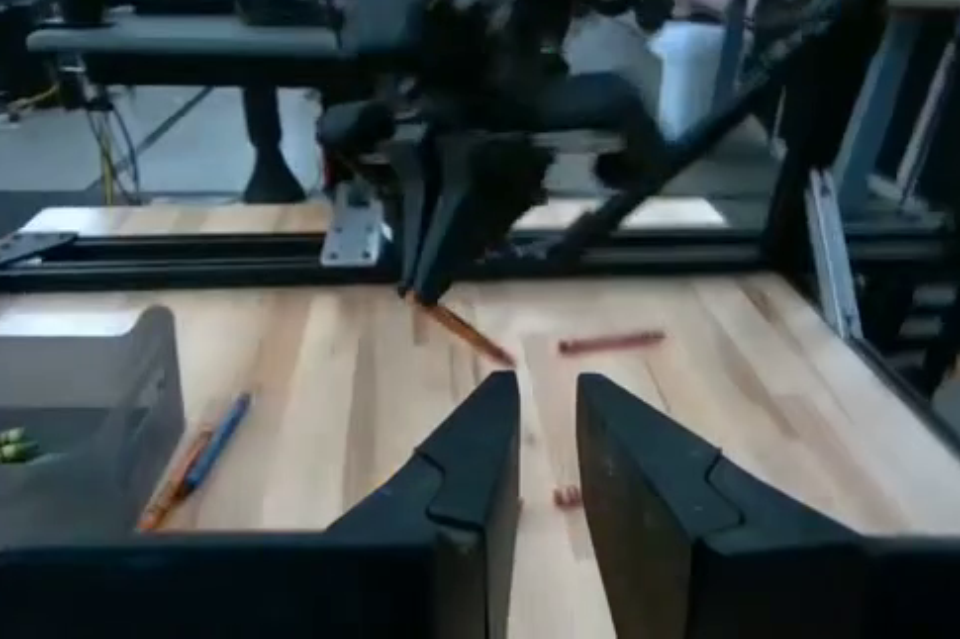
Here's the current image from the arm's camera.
Operator: Forward distance along the tool axis, fingertips to the blue crayon at (204, 461) (centimetres)?
Robot: Still 23.7 cm.
Operator: left shift needed to align gripper with the blue crayon at (204, 461)? Write 1 for yes and 0 for no.
Robot: 1
Operator: Which direction along the image's vertical axis must the gripper shift to point at the blue crayon at (204, 461)?
Robot: Looks like down.
